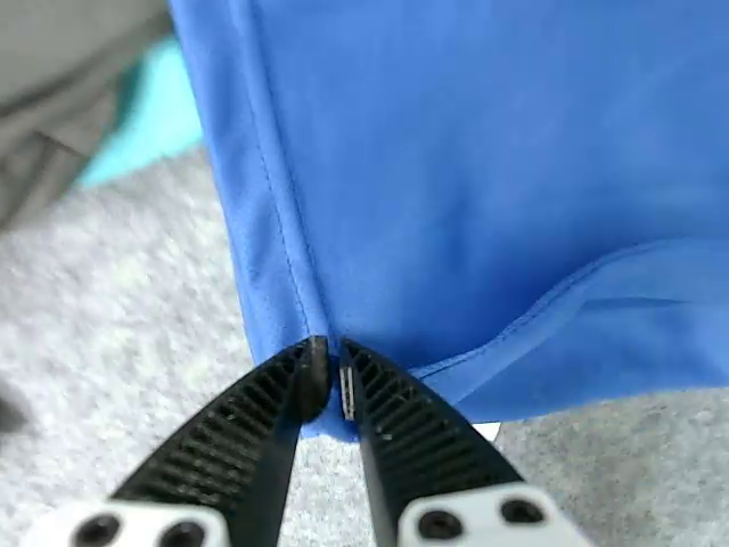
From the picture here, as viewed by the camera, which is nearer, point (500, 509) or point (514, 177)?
point (500, 509)

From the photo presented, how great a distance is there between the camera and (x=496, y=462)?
85 millimetres

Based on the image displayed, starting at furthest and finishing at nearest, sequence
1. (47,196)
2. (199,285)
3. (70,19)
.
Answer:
(199,285) > (47,196) > (70,19)

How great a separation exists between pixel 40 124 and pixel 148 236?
4.6 cm

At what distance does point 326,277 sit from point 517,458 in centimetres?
11.4

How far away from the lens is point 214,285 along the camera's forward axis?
17.2cm

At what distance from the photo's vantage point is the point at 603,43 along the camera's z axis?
0.135 m

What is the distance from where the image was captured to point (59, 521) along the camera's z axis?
0.232 feet

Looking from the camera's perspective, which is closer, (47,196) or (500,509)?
(500,509)

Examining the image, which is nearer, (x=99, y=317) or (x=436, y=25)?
(x=436, y=25)

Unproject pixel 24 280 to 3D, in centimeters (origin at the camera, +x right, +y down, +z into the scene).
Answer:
(-10.8, 0.5, 17.1)

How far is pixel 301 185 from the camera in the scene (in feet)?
0.474

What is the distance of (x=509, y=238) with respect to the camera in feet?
0.486

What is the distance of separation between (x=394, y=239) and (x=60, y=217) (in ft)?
0.342

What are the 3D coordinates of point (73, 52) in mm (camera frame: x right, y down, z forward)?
(-67, -52, 125)

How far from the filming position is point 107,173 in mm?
146

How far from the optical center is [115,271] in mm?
170

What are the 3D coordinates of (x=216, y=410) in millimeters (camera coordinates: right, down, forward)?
(-25, 27, 97)

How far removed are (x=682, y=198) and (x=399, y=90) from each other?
0.086 metres

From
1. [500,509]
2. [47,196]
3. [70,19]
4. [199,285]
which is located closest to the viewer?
[500,509]

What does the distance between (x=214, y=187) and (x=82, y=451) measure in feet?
0.397

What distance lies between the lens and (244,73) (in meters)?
0.134

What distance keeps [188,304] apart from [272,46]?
88mm
